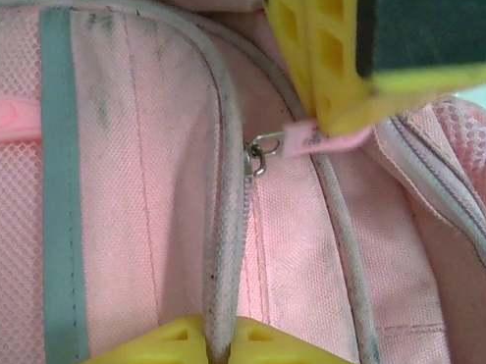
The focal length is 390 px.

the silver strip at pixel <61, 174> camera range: 3.8 inches
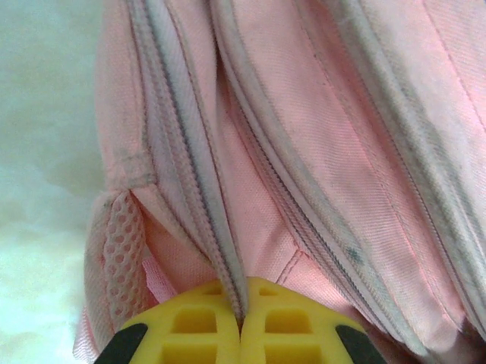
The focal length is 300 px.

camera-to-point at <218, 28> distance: 3.5 inches
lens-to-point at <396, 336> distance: 4.2 inches
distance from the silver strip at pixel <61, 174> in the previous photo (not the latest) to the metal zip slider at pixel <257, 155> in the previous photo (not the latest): 2.2 inches
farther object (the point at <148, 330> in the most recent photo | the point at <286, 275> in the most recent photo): The point at <286, 275> in the most recent photo
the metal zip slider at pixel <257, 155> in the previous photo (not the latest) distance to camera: 4.5 inches
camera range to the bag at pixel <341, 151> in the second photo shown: 3.8 inches
